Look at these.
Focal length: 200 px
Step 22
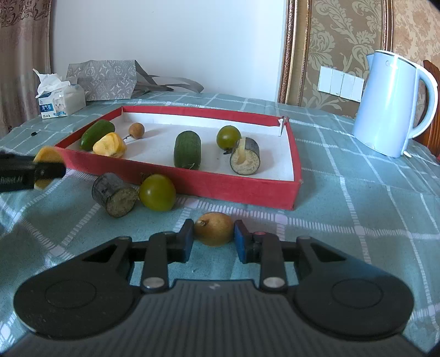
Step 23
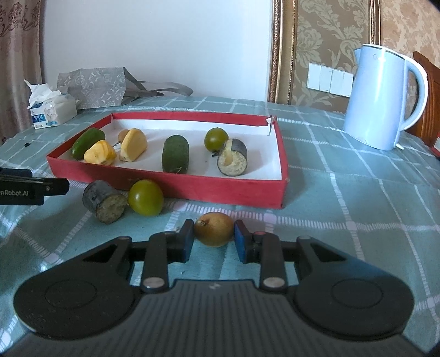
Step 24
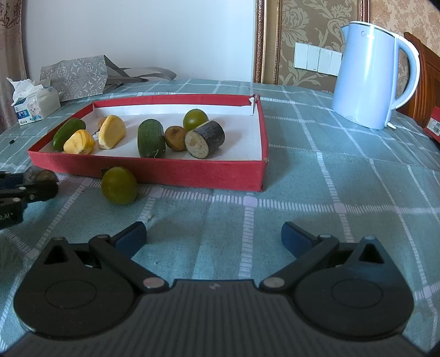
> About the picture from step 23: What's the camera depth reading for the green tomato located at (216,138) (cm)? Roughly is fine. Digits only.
28
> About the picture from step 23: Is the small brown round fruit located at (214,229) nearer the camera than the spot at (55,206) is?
yep
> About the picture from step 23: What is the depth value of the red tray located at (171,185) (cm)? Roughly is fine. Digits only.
20
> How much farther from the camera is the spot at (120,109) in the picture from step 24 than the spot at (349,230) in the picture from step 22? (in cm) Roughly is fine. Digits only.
18
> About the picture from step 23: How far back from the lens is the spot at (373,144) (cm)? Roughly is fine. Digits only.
35
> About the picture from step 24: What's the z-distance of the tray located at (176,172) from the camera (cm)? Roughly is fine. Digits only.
18
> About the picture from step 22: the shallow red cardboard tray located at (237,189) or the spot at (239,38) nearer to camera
shallow red cardboard tray located at (237,189)
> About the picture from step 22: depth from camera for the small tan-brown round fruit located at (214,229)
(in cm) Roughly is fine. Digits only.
13
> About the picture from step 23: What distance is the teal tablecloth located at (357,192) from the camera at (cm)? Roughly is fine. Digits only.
22
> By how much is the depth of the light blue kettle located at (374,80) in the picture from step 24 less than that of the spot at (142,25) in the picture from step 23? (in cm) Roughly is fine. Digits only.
36
